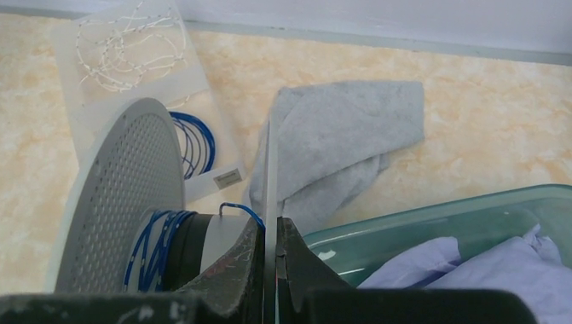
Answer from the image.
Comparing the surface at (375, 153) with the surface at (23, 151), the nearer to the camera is the surface at (375, 153).
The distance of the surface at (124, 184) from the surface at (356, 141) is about 0.312 m.
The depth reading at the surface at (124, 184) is 0.152 m.
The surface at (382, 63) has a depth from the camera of 0.518 m.
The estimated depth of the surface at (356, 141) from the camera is 0.425 m.
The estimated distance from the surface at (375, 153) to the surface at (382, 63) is 0.164 m.
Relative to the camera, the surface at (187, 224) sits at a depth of 0.183 m.
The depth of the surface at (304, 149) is 0.418 m.
